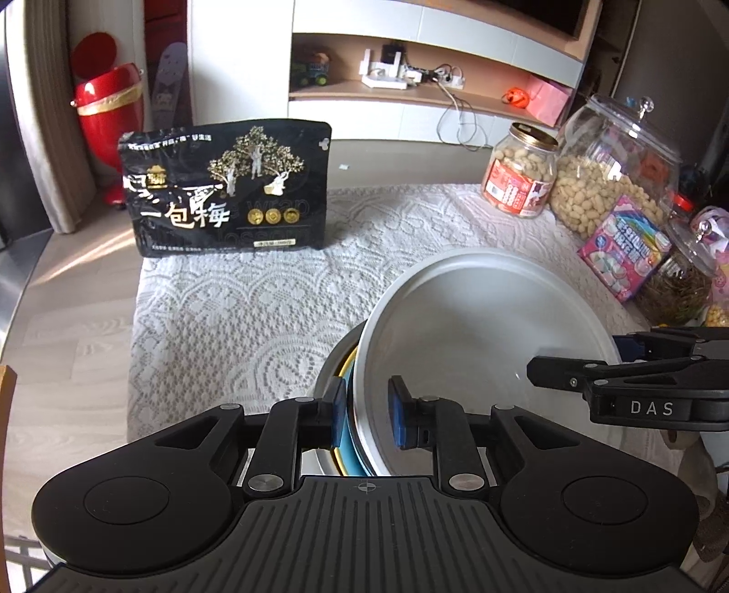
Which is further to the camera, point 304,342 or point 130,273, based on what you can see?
point 130,273

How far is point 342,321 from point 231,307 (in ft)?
0.387

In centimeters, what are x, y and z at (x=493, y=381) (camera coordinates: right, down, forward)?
(7.5, 4.7, 18.7)

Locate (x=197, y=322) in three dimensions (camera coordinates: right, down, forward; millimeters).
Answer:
(-172, 22, 320)

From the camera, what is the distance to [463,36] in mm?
1269

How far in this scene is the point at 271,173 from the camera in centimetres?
33.7

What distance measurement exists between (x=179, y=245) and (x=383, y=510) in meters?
0.390

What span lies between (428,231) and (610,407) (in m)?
0.384

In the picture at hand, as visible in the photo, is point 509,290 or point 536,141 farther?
point 536,141

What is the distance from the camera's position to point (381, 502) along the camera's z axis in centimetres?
5.5

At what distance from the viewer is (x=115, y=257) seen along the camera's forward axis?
2.958ft

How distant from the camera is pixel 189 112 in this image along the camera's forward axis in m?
1.369

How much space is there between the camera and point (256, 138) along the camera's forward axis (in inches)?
11.88

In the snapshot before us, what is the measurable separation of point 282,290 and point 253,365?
96mm

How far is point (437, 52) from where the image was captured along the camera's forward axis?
1587 mm

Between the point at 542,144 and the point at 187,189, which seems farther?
the point at 542,144

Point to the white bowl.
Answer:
[483, 338]

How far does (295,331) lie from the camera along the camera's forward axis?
331 millimetres
